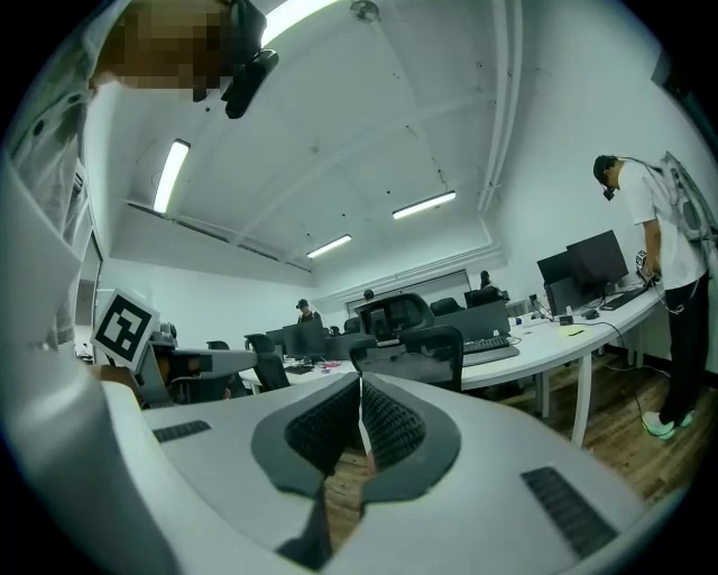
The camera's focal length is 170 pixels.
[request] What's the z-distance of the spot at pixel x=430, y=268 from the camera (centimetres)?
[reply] approx. 380.6 cm
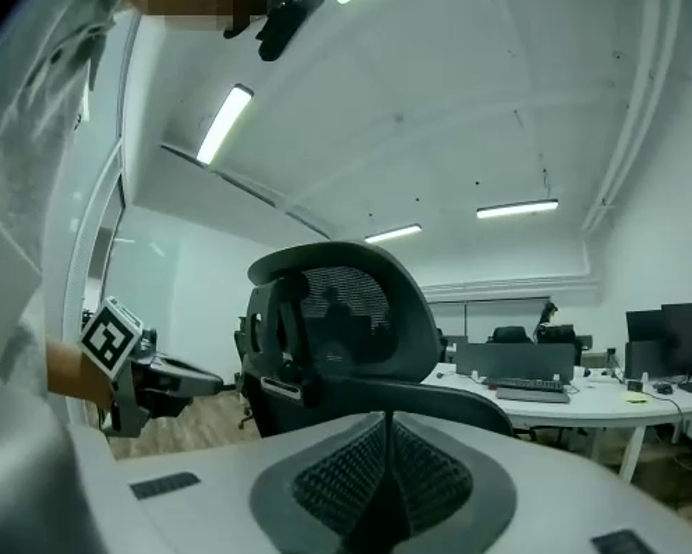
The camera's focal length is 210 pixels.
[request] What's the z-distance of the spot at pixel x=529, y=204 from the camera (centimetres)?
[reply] approx. 219.9 cm
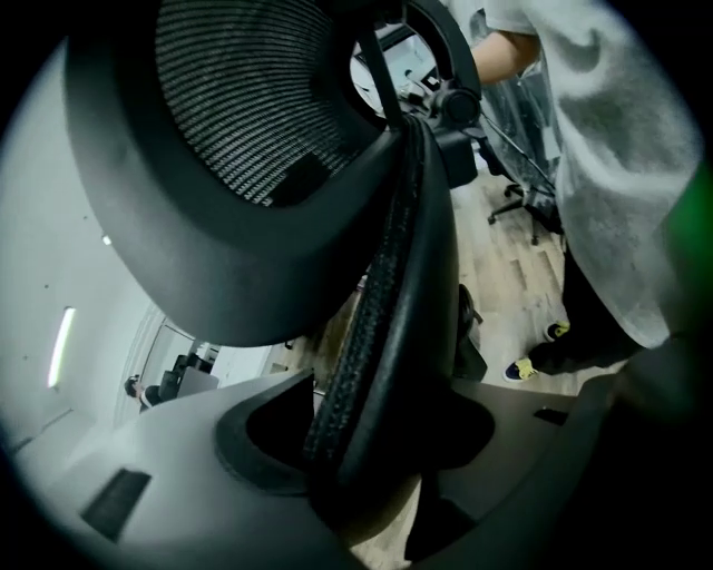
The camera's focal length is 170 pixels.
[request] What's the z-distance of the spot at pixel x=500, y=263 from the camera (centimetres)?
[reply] approx. 90.2 cm
